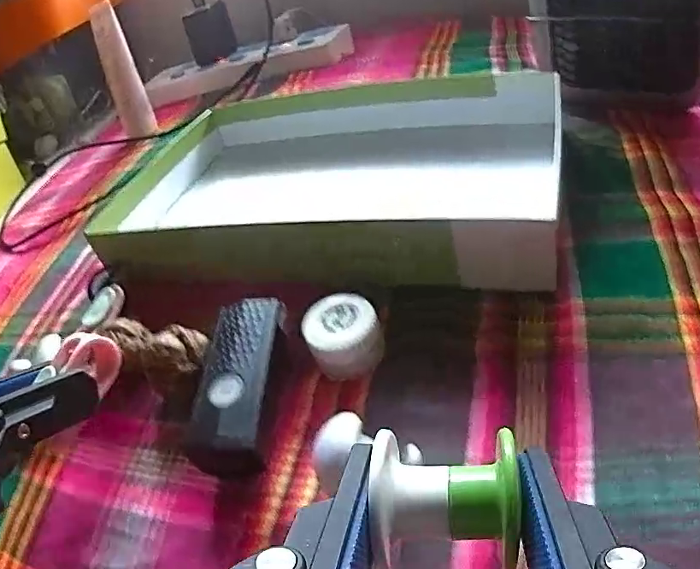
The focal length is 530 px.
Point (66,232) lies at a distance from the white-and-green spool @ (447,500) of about 377 millimeters.
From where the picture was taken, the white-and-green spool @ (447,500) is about 100 millimeters away.
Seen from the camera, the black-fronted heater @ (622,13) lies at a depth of 246 millimeters.
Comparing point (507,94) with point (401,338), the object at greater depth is point (507,94).
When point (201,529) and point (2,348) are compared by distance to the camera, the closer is point (201,529).
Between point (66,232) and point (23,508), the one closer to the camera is point (23,508).
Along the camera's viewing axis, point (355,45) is 533 millimeters out.
